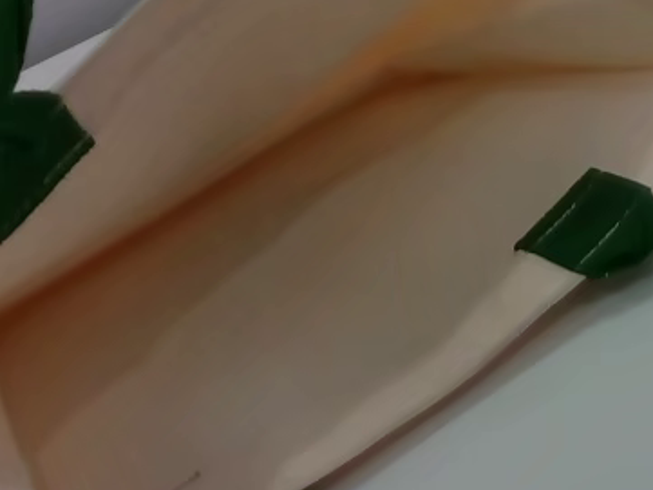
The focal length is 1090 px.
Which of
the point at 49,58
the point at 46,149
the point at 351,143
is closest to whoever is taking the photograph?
the point at 46,149

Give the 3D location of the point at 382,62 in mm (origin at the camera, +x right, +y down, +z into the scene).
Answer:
(25, -80, 487)

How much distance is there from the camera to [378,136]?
1.577 ft

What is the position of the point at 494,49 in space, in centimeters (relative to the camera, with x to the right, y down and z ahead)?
(7.1, -8.3, 46.6)

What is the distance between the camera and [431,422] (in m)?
0.339

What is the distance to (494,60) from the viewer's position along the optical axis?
0.471 m

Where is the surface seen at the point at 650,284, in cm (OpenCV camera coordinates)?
(10.7, 1.3, 35.6)

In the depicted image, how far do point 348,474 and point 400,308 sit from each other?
0.255 feet

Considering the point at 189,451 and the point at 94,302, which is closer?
the point at 189,451

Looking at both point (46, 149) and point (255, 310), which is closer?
point (46, 149)

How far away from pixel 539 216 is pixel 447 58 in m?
0.110

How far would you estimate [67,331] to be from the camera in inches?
17.81

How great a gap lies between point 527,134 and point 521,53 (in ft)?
0.141

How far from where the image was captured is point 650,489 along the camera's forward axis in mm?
284

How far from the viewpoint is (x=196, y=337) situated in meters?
0.421

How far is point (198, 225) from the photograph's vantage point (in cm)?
48.0

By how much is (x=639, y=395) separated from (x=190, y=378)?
0.166 meters

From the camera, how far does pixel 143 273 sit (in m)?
0.468

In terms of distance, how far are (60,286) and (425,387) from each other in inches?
7.80

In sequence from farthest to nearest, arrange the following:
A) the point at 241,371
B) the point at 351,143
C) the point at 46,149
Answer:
the point at 351,143
the point at 241,371
the point at 46,149

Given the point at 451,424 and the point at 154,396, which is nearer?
the point at 451,424

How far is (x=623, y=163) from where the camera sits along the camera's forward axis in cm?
39.8

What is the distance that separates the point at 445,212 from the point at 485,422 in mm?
115
